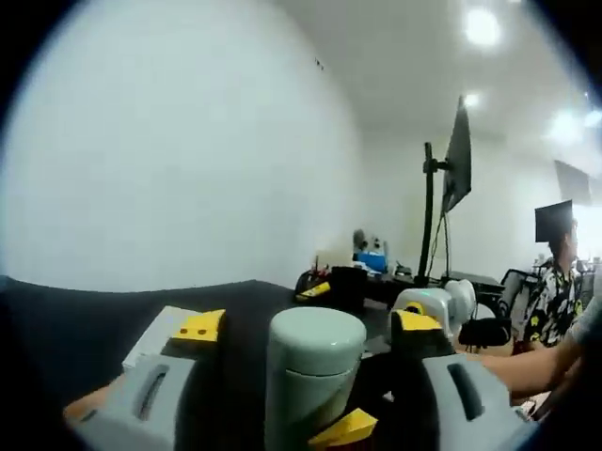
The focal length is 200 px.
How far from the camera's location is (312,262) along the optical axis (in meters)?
1.326

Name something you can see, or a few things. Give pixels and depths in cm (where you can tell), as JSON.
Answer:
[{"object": "white box", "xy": [155, 334], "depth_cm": 17.3}, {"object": "lid", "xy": [315, 338], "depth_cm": 8.9}, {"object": "seated person", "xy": [555, 282]}, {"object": "stand", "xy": [428, 216], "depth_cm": 75.8}]

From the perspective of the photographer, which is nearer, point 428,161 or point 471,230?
point 428,161

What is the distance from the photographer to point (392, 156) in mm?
2248

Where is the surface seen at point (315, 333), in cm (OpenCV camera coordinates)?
(0.5, 5.7, 9.6)

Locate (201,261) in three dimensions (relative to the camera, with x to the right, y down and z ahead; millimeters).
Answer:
(-351, 122, 604)

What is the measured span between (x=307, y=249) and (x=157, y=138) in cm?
102.5

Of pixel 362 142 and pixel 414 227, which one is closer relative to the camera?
pixel 414 227

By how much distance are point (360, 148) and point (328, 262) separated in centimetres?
155.2

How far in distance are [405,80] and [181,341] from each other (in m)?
2.238

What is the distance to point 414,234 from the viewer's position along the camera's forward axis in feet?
6.850

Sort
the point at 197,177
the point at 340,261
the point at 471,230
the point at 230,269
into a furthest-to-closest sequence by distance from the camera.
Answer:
the point at 471,230
the point at 340,261
the point at 230,269
the point at 197,177

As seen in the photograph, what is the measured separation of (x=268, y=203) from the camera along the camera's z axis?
35.42 inches

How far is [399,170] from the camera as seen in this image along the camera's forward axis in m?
2.210

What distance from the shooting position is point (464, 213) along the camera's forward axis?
1.774m

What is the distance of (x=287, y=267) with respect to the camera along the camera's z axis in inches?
41.96

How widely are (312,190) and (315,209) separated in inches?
5.40

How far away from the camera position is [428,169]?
0.762m
